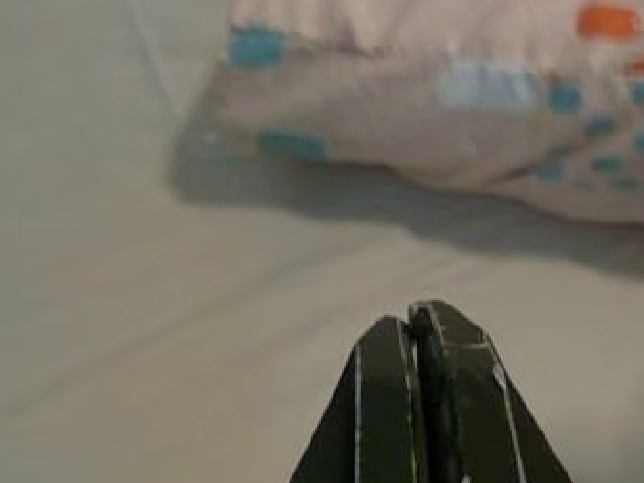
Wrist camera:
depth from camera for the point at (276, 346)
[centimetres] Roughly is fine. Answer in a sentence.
Relative to the camera, the point at (276, 346) sits at a depth of 42 centimetres.

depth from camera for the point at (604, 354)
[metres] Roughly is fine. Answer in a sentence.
Measured from the camera, the point at (604, 354) is 0.39 metres away.

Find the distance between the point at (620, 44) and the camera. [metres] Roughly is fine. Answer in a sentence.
The point at (620, 44) lies at roughly 0.34 metres from the camera.

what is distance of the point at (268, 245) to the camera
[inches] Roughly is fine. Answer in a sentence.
In camera coordinates, the point at (268, 245) has a depth of 18 inches.

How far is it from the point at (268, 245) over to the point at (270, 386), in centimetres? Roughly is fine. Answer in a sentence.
The distance of the point at (268, 245) from the point at (270, 386) is about 9 centimetres.

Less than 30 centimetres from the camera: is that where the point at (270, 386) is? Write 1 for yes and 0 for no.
0

